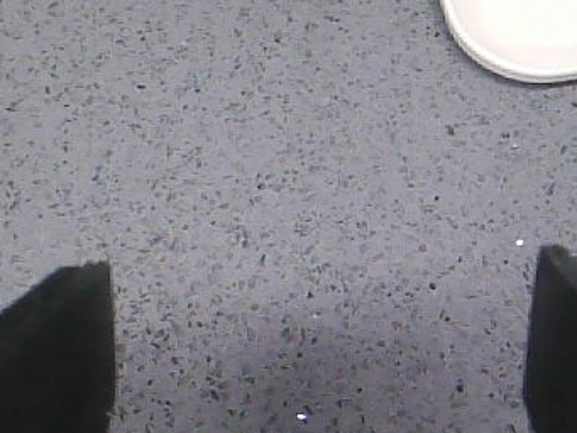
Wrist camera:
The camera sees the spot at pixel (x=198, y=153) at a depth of 29.4 cm.
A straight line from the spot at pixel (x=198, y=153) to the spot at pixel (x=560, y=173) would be 12.9 cm long.
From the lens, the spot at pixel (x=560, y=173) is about 29.5 cm away.
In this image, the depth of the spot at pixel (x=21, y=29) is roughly 31.1 cm.
